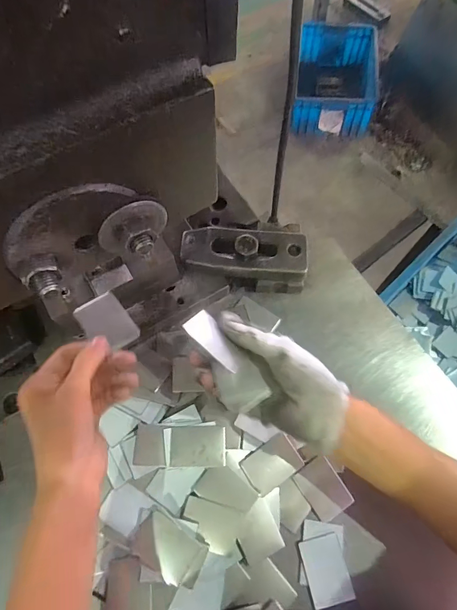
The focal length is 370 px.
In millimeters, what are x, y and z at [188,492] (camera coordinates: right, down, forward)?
(-34, 163, 321)

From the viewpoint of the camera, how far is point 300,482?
331 mm

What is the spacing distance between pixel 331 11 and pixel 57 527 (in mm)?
2265

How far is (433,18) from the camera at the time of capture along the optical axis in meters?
1.376

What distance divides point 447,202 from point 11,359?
5.474 feet

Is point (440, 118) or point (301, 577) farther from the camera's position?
point (440, 118)

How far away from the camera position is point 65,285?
326 mm

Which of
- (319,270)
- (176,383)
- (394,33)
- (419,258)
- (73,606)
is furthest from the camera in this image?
(394,33)

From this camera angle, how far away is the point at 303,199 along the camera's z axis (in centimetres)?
149.4

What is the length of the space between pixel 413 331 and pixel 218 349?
0.460m

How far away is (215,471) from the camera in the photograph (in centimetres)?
32.5

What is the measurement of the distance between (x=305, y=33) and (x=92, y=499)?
1965 millimetres

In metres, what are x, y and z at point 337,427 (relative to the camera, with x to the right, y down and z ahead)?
(0.078, 0.088, 0.263)

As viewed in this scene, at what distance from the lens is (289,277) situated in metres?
0.384

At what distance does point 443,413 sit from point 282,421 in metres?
0.183

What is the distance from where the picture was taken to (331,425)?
0.864 feet

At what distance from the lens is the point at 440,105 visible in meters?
1.468

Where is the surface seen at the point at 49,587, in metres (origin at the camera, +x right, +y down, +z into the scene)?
(-0.106, 0.167, 0.217)

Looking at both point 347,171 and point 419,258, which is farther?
point 347,171

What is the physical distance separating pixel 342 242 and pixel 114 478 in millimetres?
1287

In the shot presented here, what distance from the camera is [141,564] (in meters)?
0.301

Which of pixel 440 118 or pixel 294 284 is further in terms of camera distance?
pixel 440 118

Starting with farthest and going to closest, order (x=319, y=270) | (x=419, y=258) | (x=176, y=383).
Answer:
1. (x=419, y=258)
2. (x=319, y=270)
3. (x=176, y=383)
